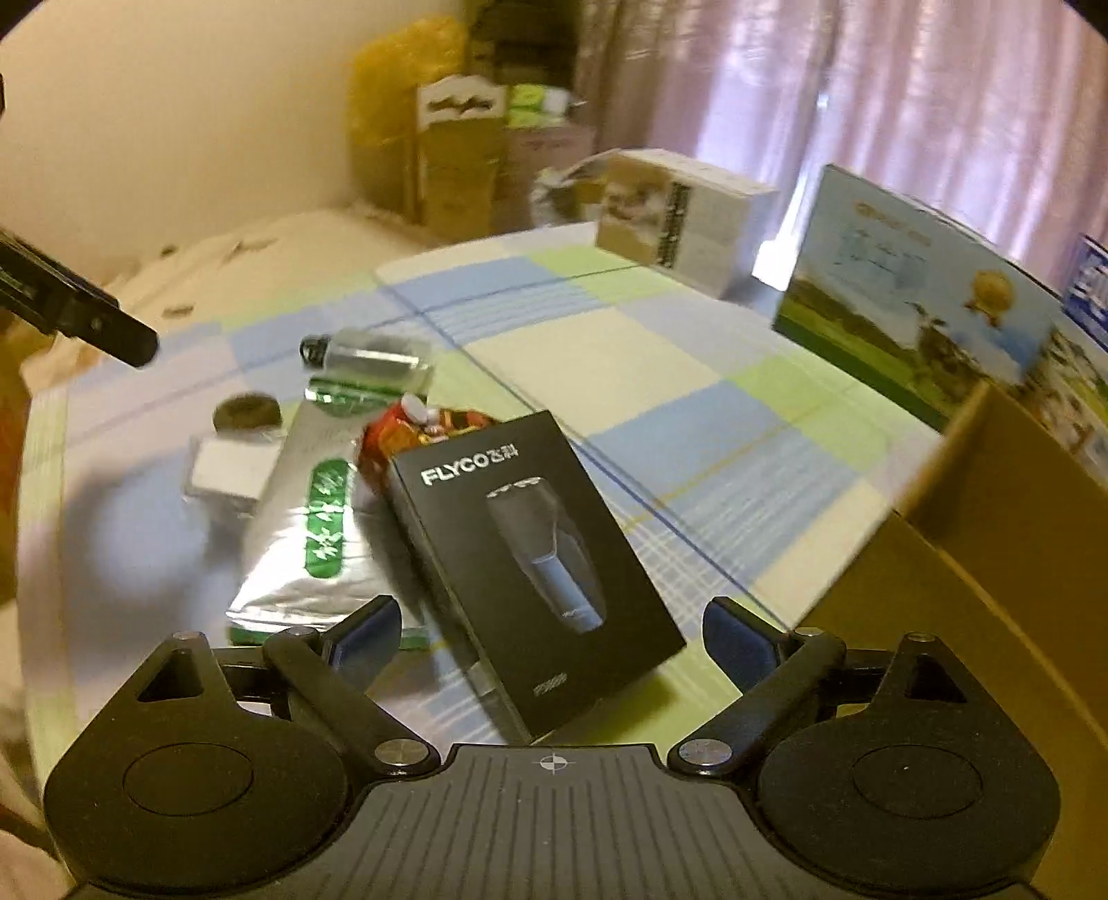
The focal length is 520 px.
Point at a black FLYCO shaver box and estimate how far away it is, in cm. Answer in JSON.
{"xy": [525, 557], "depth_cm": 19.8}
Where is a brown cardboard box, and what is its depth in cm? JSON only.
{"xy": [987, 557], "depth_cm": 27.6}
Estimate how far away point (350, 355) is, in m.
0.34
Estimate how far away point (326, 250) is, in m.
1.22
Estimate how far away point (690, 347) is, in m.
0.46
